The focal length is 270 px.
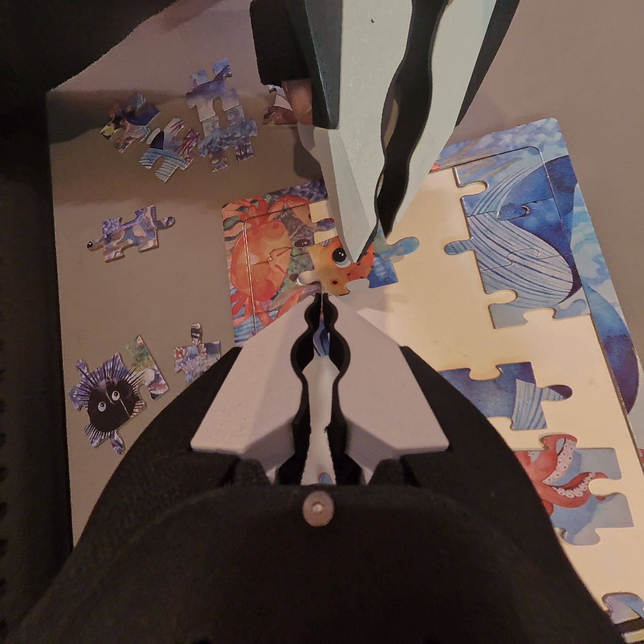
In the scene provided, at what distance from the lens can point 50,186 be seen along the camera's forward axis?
0.231 m

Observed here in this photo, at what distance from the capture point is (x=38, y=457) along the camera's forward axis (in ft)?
0.591

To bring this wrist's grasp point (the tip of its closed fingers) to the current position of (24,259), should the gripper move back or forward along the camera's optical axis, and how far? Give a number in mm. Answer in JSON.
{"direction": "forward", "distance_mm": 52}

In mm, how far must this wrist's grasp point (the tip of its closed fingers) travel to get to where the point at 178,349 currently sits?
110

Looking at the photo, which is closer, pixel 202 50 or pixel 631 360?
pixel 631 360

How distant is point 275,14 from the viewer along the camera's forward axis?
9.1cm

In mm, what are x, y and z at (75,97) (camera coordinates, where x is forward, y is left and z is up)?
(240, 219, 199)

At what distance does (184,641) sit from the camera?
0.036 metres

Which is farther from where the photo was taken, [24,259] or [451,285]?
[24,259]

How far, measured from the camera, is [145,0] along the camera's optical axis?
176 mm

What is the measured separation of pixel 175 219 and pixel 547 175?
9.68 inches

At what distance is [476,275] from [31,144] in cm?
36.3

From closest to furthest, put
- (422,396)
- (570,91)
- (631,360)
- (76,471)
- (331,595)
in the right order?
(331,595)
(422,396)
(631,360)
(570,91)
(76,471)

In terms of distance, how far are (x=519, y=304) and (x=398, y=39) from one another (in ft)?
0.438

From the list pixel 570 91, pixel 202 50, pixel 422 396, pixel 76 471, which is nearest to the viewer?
pixel 422 396

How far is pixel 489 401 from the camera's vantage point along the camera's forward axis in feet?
0.479

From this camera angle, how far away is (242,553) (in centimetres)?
4.4

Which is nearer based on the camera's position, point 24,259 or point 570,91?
point 570,91

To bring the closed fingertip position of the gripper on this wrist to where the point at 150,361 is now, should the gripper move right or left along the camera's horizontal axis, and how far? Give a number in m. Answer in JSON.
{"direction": "left", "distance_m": 0.121}

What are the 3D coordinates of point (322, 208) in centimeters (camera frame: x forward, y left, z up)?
(18.2, 0.0, 7.7)

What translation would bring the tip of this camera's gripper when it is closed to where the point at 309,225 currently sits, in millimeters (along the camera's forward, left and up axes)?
(29, 9, 50)

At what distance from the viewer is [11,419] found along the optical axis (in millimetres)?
181

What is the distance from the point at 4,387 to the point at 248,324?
17.4 centimetres

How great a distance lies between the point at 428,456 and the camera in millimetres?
62

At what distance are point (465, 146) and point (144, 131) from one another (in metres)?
0.244

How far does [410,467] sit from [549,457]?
128 mm

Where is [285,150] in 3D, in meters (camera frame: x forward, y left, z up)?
(0.193, 0.026, 0.122)
